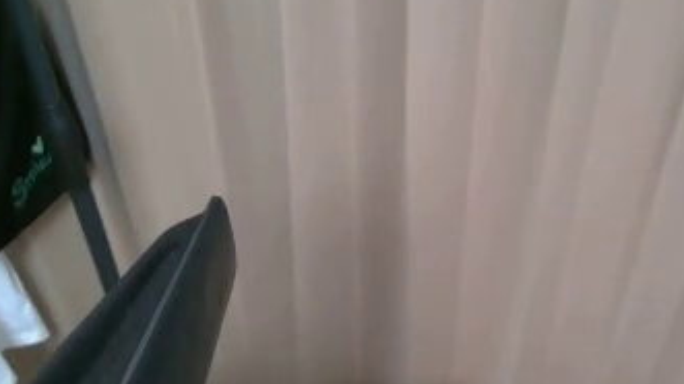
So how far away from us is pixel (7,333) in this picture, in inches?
~44.3 inches
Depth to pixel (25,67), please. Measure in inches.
~33.4 inches
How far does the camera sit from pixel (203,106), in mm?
~905 millimeters
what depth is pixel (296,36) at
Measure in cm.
~83.7 centimeters
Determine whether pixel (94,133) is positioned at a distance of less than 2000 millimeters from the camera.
yes
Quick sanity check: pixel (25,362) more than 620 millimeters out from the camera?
yes
